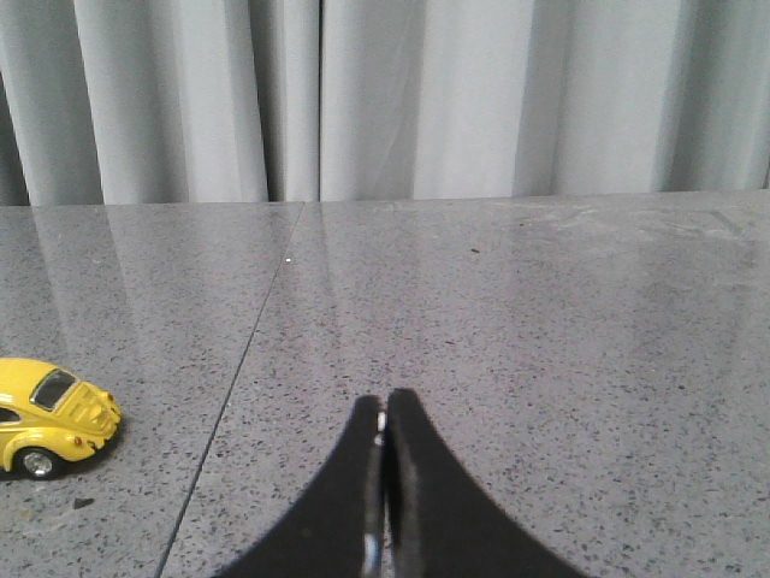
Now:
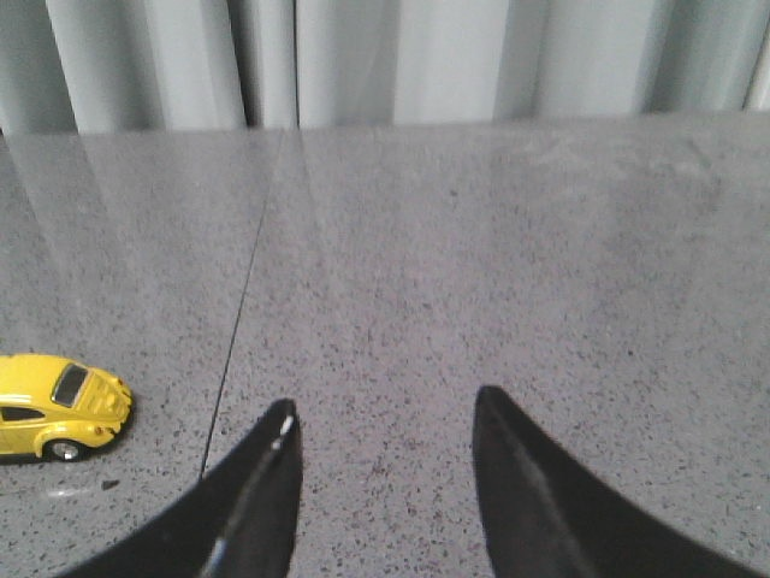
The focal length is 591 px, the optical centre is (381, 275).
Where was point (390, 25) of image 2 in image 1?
[410, 108]
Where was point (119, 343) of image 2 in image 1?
[115, 371]
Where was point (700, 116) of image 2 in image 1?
[723, 194]
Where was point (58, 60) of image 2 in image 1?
[92, 138]
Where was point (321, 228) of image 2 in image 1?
[338, 277]
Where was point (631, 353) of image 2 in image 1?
[682, 387]
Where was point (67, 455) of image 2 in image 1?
[40, 471]
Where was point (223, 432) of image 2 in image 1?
[218, 455]
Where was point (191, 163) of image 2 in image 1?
[211, 227]
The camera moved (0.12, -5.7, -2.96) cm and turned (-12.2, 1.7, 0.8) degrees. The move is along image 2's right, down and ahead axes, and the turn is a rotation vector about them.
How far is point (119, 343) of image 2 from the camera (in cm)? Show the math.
In image 1: (115, 371)
Lens distortion: small
Without the rotation = (115, 371) rotated by (12.2, -1.7, -0.8) degrees = (98, 249)
Shift in y = 249 - 343 = -94 px
Pixels from centre = 249 - 275 = -26 px
Depth = (focal length * move down - pixels from centre * move ahead) / shift = (591 * (-5.7) - (-26) * (-2.96)) / (-94) = (-3368.7 - 76.96) / (-94) = -3445.66 / (-94) = 36.7 cm
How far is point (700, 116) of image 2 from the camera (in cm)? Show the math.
In image 1: (723, 194)
Lens distortion: small
Without the rotation = (723, 194) rotated by (12.2, -1.7, -0.8) degrees = (716, 57)
Shift in y = 57 - 116 = -59 px
Pixels from centre = 57 - 275 = -218 px
Depth = (focal length * move down - pixels from centre * move ahead) / shift = (591 * (-5.7) - (-218) * (-2.96)) / (-59) = (-3368.7 - 645.28) / (-59) = -4013.98 / (-59) = 68.0 cm
